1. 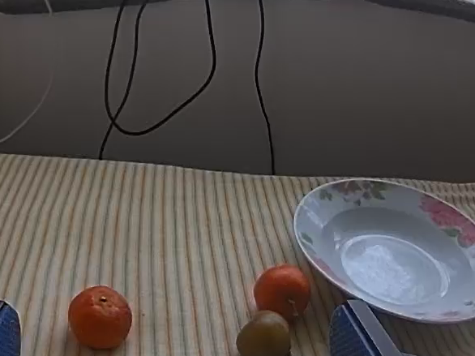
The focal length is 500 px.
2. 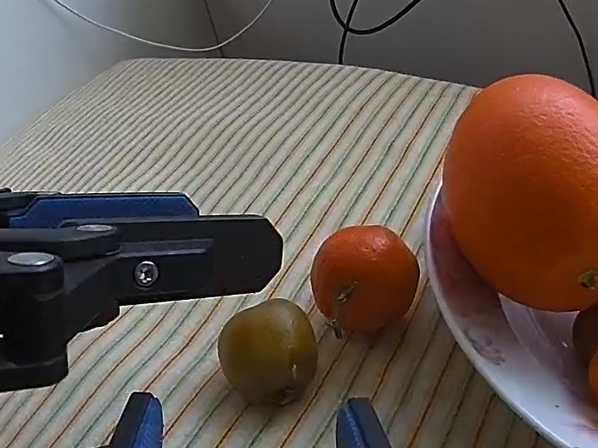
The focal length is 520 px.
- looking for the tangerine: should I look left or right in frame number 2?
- Right
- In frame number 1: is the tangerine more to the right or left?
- Left
